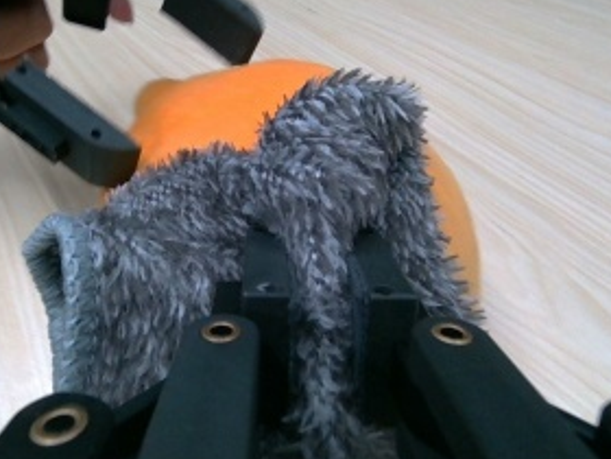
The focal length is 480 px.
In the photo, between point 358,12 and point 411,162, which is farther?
point 358,12

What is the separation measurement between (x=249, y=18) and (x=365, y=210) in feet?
0.372

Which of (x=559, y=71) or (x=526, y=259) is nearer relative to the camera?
(x=526, y=259)

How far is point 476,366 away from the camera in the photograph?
6.7cm

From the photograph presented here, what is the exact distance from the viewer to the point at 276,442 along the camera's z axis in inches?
3.16

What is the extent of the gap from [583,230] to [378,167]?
0.613 ft

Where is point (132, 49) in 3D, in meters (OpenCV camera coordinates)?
(-0.139, -0.145, 0.365)

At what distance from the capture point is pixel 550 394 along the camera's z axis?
0.605ft

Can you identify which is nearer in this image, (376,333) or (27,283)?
(376,333)

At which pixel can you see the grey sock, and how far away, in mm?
(236,221), 97 mm

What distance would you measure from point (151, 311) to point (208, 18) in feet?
0.432

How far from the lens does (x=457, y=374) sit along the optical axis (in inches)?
2.55

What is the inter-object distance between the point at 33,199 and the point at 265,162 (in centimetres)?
20.8

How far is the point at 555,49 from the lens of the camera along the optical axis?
360mm

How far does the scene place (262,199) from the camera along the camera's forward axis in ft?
0.309

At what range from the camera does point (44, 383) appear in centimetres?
18.0

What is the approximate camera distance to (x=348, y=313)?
0.278ft

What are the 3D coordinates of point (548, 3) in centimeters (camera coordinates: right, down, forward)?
(20.3, -19.0, 41.4)
